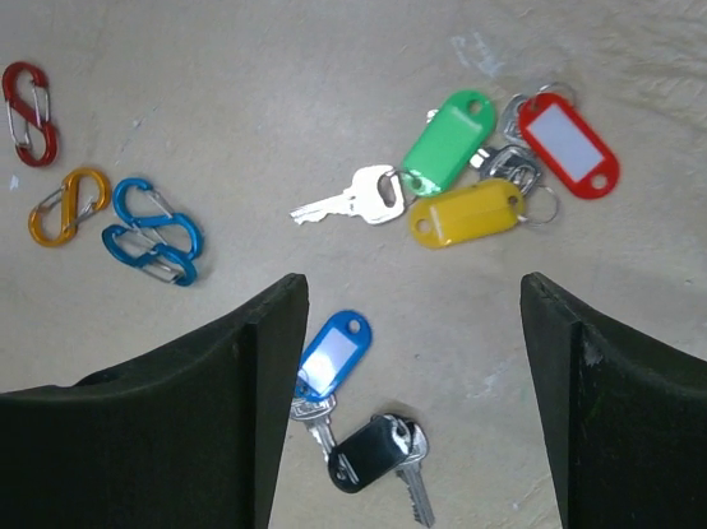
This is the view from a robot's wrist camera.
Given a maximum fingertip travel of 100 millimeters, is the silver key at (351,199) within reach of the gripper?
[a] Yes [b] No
[a] Yes

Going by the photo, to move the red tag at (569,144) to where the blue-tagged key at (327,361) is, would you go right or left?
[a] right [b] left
[b] left

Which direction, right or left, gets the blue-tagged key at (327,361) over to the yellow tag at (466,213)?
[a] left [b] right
[b] right

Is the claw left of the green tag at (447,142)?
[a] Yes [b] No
[a] Yes

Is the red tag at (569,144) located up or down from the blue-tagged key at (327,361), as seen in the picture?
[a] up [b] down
[a] up

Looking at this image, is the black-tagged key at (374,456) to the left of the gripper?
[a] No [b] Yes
[b] Yes

